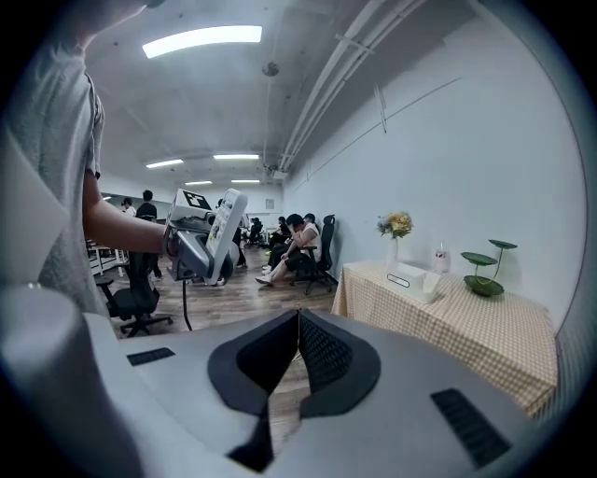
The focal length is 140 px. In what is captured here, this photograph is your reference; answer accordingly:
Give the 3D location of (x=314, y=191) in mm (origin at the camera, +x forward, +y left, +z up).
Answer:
(3141, -344, 1126)

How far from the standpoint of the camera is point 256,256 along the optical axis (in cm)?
424.3

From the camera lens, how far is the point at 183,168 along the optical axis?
3.827 metres

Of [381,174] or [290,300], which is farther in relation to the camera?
[290,300]

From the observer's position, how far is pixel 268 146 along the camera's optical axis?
3.616 meters

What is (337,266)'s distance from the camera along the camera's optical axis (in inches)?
90.87

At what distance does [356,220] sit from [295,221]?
0.880 meters

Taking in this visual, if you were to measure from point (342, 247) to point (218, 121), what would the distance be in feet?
12.387

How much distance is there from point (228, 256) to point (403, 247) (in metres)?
1.369

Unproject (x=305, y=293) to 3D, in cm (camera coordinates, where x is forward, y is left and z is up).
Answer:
(202.0, -8.4, -77.8)

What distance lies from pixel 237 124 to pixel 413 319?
4.205 m

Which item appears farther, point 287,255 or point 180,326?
point 287,255

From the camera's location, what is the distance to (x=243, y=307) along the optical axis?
5.456ft

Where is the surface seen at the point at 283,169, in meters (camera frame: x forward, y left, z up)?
(4.685, 0.590, 2.529)

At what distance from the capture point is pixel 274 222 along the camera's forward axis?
5.334 metres

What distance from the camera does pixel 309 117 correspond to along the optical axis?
6.204ft

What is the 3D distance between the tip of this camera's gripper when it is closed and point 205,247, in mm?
155

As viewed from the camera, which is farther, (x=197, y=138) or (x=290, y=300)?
(x=197, y=138)

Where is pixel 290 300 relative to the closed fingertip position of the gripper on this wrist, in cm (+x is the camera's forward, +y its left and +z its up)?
(176.8, 12.1, -76.5)

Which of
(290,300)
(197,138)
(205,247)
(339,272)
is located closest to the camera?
(205,247)

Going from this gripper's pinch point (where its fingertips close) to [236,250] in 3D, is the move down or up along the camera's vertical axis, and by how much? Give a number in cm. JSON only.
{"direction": "up", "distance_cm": 3.6}

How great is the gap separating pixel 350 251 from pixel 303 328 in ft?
6.506

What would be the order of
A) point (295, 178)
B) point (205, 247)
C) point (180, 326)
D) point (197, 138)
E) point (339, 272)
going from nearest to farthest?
point (205, 247) < point (180, 326) < point (339, 272) < point (197, 138) < point (295, 178)

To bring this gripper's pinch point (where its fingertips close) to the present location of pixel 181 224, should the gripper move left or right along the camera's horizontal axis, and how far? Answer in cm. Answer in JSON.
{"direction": "left", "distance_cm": 19.0}

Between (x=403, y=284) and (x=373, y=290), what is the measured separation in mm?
185

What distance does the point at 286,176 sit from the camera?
525.0 cm

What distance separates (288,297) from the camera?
194.7 centimetres
